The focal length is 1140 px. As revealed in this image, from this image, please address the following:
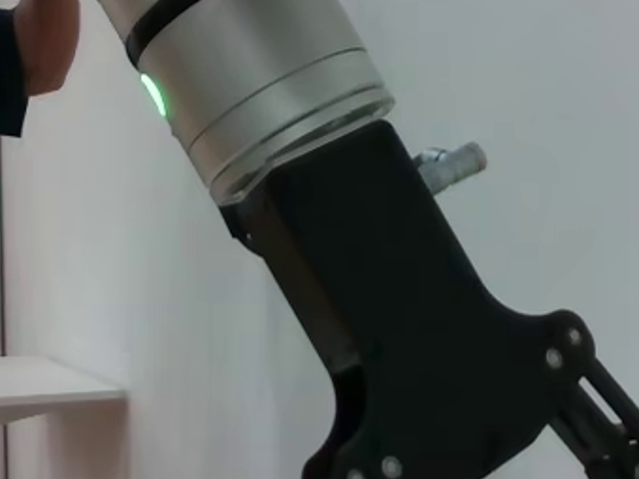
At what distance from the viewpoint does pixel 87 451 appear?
2371 mm

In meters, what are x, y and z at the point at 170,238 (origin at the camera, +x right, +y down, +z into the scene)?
(-0.234, -0.001, 1.812)

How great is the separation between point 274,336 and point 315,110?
1.122 meters

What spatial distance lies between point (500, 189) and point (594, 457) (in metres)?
0.623

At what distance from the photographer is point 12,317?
119.87 inches

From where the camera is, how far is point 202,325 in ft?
5.487

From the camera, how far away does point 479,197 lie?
986 millimetres

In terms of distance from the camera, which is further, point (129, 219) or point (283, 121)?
point (129, 219)

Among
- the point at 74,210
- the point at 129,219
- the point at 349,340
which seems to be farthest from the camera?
the point at 74,210

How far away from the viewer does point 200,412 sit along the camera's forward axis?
5.534 ft

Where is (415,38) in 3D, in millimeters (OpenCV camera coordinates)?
(92, -191, 1090)

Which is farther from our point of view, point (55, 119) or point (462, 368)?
point (55, 119)

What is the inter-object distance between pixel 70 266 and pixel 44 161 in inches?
13.39

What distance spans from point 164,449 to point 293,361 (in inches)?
22.11

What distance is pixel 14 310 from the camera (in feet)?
9.917

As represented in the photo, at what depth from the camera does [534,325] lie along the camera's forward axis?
32.8 cm

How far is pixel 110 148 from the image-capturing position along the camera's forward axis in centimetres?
213.3

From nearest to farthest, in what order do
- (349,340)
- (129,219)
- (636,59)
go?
(349,340)
(636,59)
(129,219)

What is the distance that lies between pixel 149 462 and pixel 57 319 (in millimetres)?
732

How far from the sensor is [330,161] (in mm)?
316

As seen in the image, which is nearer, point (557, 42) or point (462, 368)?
point (462, 368)

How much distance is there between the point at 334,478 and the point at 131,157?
175.7cm

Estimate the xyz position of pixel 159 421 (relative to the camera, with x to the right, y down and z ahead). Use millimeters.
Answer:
(-263, 300, 1884)
